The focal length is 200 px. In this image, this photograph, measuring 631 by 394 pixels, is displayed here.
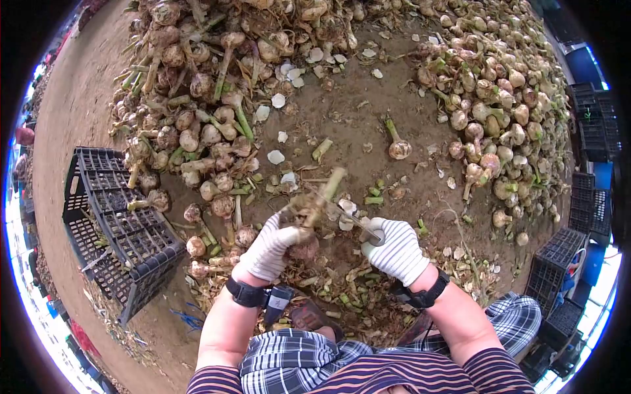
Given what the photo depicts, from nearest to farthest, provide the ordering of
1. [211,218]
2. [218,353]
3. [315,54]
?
[218,353] < [315,54] < [211,218]

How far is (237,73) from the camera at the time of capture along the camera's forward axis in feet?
1.07

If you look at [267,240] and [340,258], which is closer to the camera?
[267,240]

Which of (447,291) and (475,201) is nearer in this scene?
(447,291)

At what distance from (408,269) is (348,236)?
0.21 meters

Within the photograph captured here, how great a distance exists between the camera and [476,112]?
1.171ft

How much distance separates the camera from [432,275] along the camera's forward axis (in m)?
0.25

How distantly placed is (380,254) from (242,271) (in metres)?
0.20

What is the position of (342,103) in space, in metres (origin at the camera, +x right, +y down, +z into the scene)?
(0.057, -0.229, 0.425)

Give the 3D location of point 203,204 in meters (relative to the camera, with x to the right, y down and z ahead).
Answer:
(-0.287, 0.005, 0.452)

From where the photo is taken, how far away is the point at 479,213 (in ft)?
1.55

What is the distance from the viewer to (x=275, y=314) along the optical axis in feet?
0.91

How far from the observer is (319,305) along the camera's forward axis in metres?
0.49

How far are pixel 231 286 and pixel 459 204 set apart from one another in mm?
569

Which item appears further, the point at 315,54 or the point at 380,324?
the point at 380,324

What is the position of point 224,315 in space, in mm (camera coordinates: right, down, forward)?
(-140, 170, 248)

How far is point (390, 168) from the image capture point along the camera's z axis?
0.45 m

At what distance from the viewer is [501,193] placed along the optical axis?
16.61 inches

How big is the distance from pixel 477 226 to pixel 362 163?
425 mm

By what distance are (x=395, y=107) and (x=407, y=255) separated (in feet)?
1.14

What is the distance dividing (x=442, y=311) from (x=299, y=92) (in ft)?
1.67

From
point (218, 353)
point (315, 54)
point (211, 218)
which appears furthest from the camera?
point (211, 218)

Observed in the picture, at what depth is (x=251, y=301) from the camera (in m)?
0.27
